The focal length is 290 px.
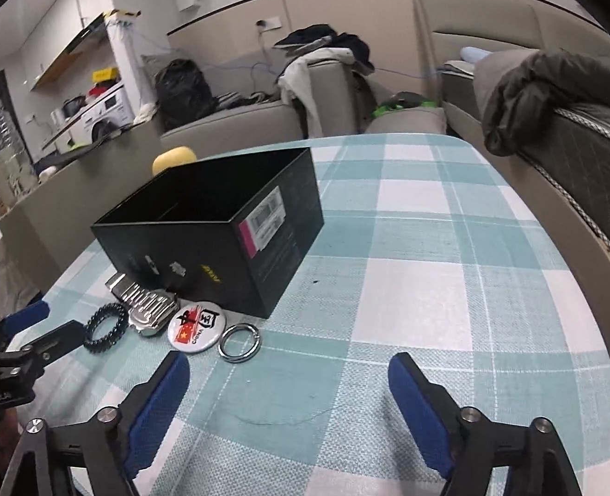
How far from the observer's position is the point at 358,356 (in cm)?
14.4

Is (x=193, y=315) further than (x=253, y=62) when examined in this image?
No

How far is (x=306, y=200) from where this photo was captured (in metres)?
0.218

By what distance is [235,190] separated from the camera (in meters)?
0.272

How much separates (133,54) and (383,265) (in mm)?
2227

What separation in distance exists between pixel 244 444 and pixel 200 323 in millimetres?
89

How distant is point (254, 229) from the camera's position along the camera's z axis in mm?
156

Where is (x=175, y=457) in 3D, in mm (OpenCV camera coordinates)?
(-66, 106, 106)

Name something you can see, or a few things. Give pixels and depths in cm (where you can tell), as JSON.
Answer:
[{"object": "steel watch", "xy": [147, 305], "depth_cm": 18.8}, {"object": "silver ring", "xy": [239, 344]}, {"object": "round badge", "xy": [196, 328], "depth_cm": 17.3}, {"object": "black open-top box", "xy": [212, 233], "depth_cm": 14.6}, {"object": "black bead bracelet", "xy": [106, 327]}]

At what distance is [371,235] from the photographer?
233 millimetres

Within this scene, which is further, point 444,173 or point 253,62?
point 253,62

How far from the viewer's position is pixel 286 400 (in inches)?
5.09

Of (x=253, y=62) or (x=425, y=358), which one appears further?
(x=253, y=62)

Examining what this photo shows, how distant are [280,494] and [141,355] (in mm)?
136

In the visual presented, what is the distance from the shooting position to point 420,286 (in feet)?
0.581

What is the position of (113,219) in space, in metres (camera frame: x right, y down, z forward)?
(-0.179, -0.031, 0.224)

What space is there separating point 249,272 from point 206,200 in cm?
16.9

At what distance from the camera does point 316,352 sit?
5.97 inches
